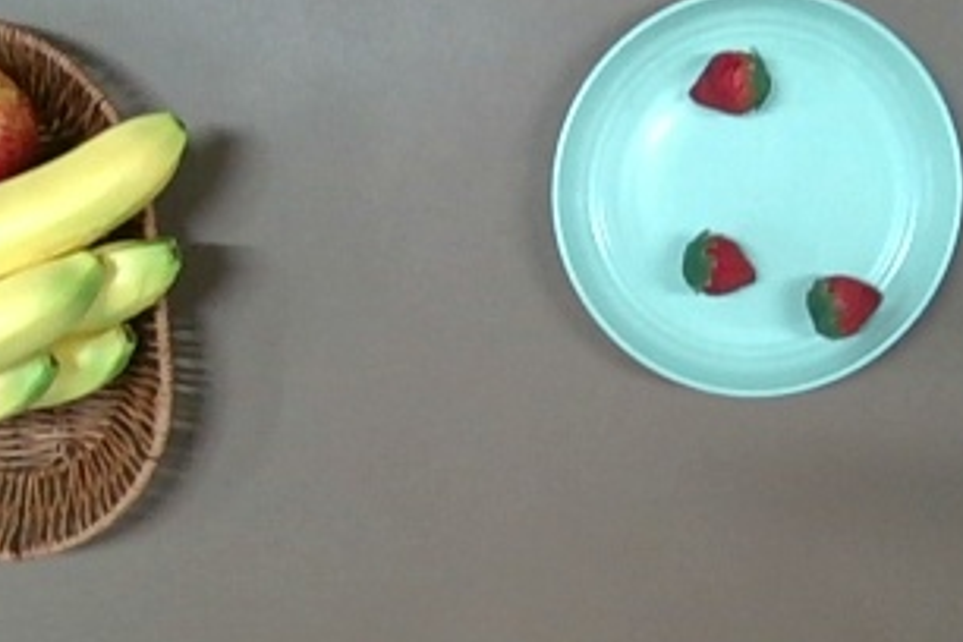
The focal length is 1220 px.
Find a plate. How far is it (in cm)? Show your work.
Pixel: (835, 177)
Edge pixels: (555, 190), (961, 190)
Size in the image = 961 - 555 = 406 px
Physical size ≈ 19.8 cm
Depth = focal length * physical size / size in the image = 1220 * 19.8 / 406 = 59.5 cm
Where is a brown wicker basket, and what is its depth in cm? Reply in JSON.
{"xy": [45, 483], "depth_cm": 65.1}
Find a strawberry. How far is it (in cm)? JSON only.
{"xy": [728, 83], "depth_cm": 58.1}
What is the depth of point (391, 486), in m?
0.656
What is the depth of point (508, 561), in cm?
66.1
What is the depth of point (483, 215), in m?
0.626
